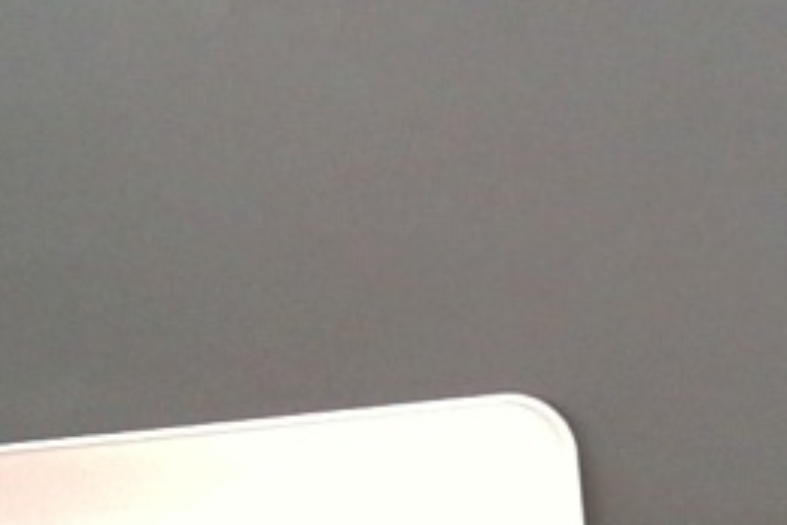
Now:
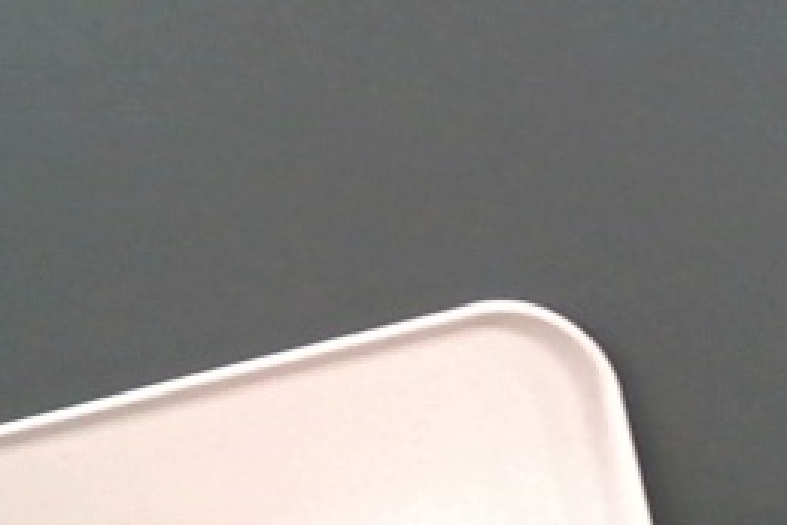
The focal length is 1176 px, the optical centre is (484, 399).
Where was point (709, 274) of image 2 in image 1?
[633, 397]
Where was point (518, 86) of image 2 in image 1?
[542, 285]
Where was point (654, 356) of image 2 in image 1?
[596, 436]
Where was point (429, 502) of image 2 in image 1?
[462, 495]
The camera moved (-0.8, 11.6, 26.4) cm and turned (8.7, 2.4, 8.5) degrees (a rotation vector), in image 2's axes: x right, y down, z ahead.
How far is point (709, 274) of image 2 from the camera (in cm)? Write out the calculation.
Match in image 1: (633, 397)
Lens distortion: small
With the camera's turn undone = (633, 397) rotated by (-8.7, -2.4, -8.5) degrees = (596, 557)
Parallax in y = 557 - 274 = 283 px
Pixels from centre = 557 - 399 = 158 px
Depth = (focal length × move down - pixels from centre × move ahead) / parallax = (1176 × 11.6 - 158 × 26.4) / 283 = (13641.6 - 4171.2) / 283 = 9470.4 / 283 = 33.5 cm
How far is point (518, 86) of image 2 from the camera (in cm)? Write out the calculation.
Match in image 1: (542, 285)
Lens distortion: small
With the camera's turn undone = (542, 285) rotated by (-8.7, -2.4, -8.5) degrees = (488, 460)
Parallax in y = 460 - 86 = 374 px
Pixels from centre = 460 - 399 = 61 px
Depth = (focal length × move down - pixels from centre × move ahead) / parallax = (1176 × 11.6 - 61 × 26.4) / 374 = (13641.6 - 1610.4) / 374 = 12031.2 / 374 = 32.2 cm
